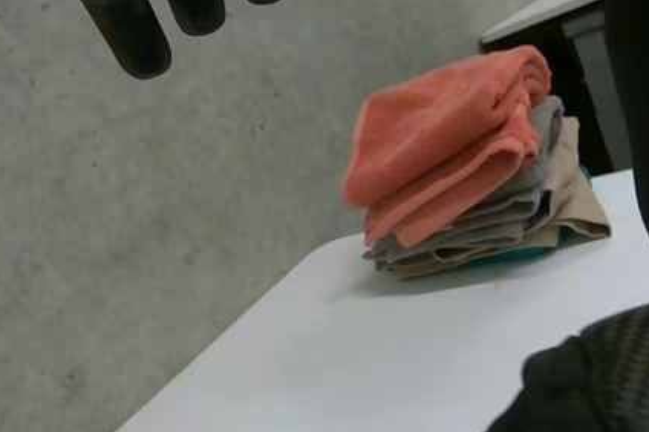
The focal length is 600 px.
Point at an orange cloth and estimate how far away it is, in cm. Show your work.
Position in the image: (418, 126)
Edge pixels: (350, 165), (549, 90)
Apparent size = √((549 − 350)² + (165 − 90)²) = 213 px
Actual size ≈ 21.3 cm
Distance = focal length × actual size ÷ apparent size = 600 × 21.3 ÷ 213 = 60.0 cm
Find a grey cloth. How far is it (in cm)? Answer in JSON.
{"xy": [499, 218], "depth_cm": 55.9}
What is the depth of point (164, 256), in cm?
73.7
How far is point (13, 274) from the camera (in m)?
0.591
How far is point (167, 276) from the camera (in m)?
0.735
